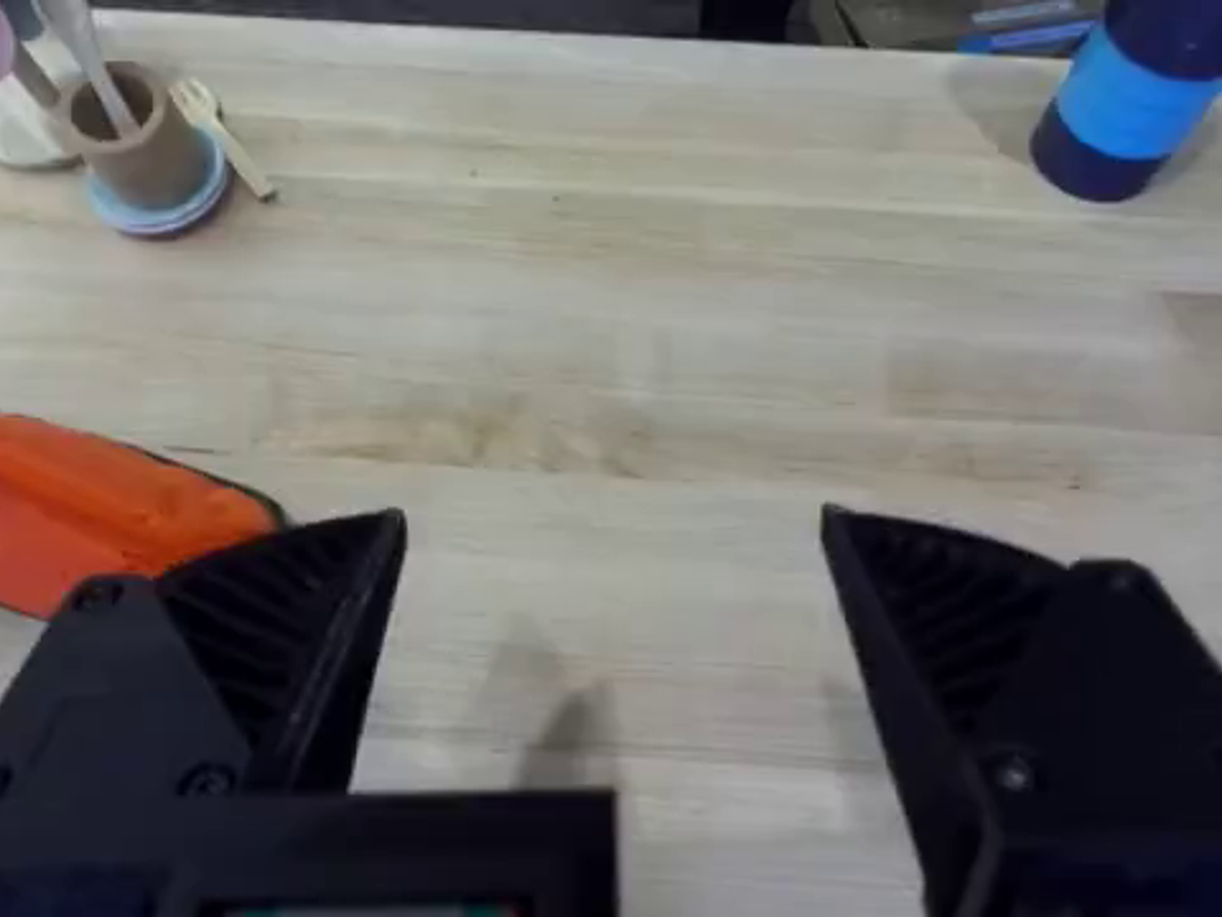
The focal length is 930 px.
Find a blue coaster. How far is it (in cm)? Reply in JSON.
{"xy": [136, 220], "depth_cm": 53.3}
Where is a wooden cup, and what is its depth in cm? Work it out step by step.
Position in the image: (151, 164)
Endpoints: (92, 169), (178, 109)
Size in the image = √((178 − 92)² + (169 − 109)²) = 105 px
Physical size ≈ 5.6 cm
Distance from the camera = focal length × physical size / size in the image = 930 × 5.6 / 105 = 49.6 cm
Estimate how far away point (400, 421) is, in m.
0.495
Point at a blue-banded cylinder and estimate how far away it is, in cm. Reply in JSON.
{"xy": [1164, 49], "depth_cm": 46.1}
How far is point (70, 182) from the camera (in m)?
0.562
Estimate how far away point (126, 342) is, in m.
0.515
